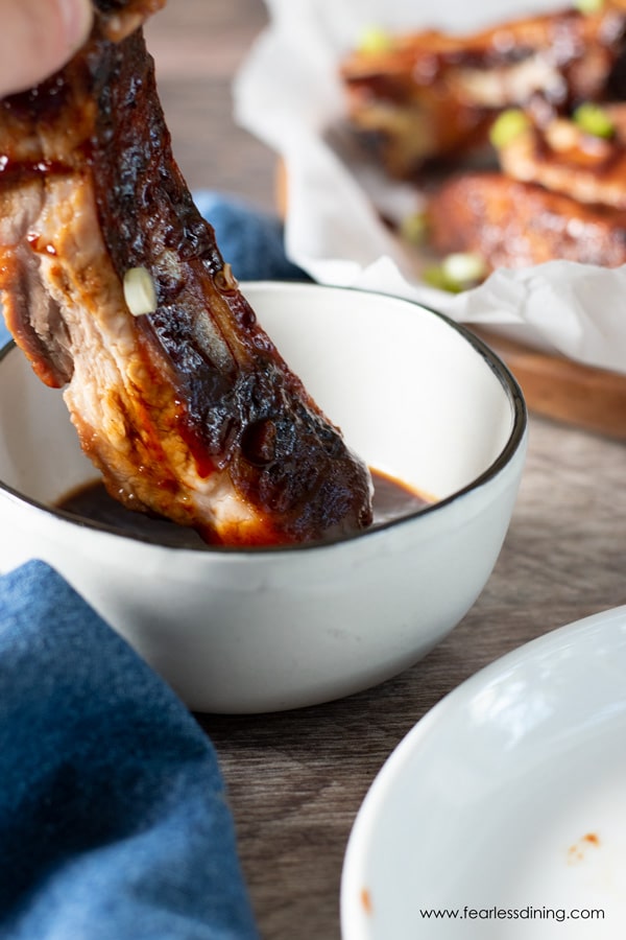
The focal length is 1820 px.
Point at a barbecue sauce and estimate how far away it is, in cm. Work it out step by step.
Position in the image: (181, 536)
Edge pixels: (55, 508), (431, 501)
Apparent size = sqrt((431 - 55)^2 + (508 - 501)^2) = 376 px
True size ≈ 8.2 cm
Depth = focal length * true size / apparent size = 1820 * 8.2 / 376 = 39.7 cm
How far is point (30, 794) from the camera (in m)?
0.333
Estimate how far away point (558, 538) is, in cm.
43.0
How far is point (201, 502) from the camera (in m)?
0.362
